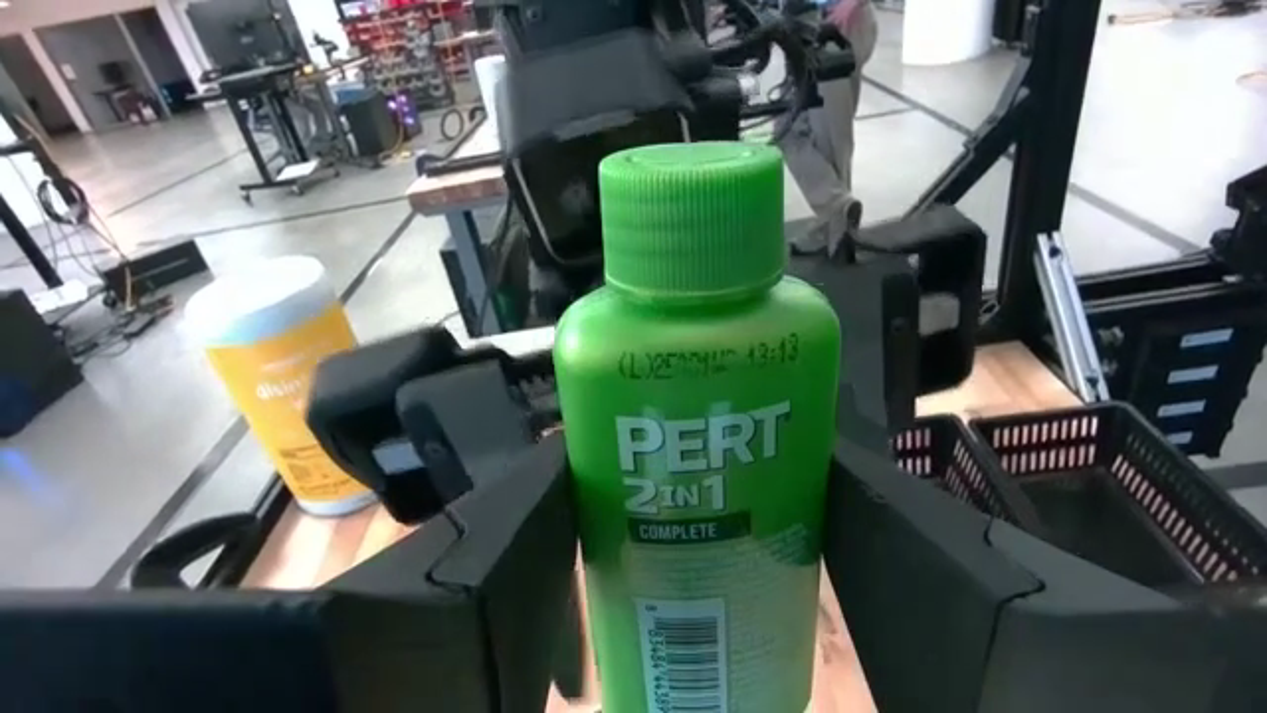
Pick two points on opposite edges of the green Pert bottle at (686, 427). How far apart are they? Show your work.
True size ≈ 3.7 cm
Endpoints: (565, 427), (834, 427)
Size in the image = 834 - 565 = 269 px
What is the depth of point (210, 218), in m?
5.071
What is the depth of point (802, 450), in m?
0.086
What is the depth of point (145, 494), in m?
2.259
